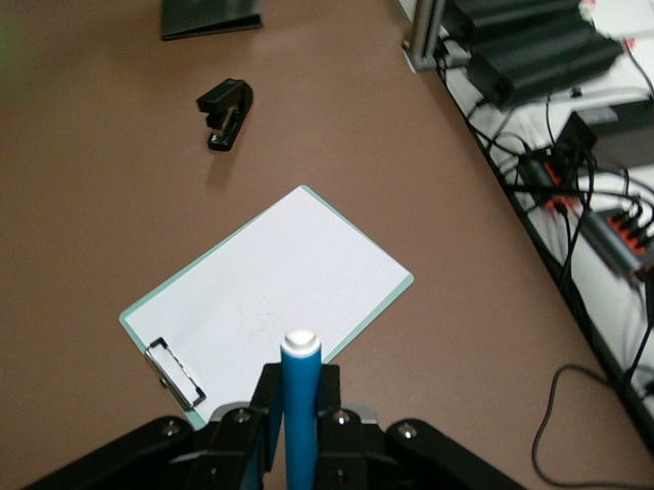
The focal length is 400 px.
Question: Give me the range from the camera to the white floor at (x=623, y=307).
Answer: ~19.7 in

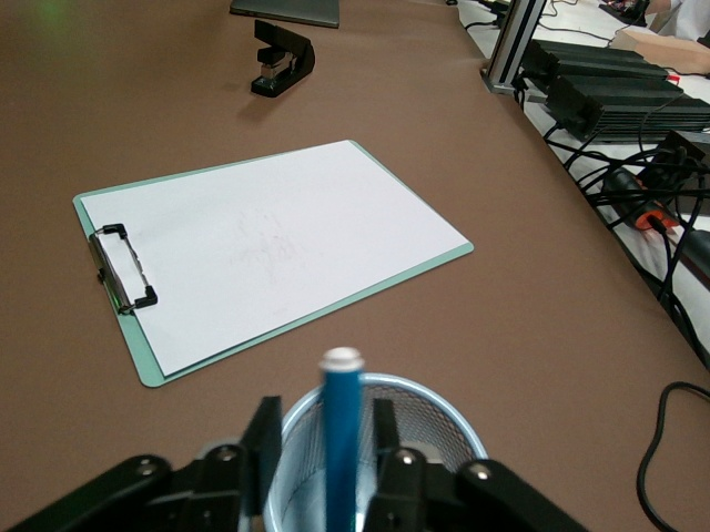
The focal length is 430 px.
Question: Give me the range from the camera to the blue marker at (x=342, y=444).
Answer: ~5.7 in

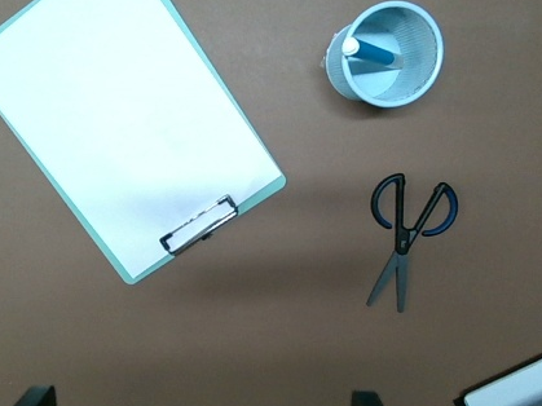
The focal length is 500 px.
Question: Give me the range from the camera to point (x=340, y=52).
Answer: ~18.2 in

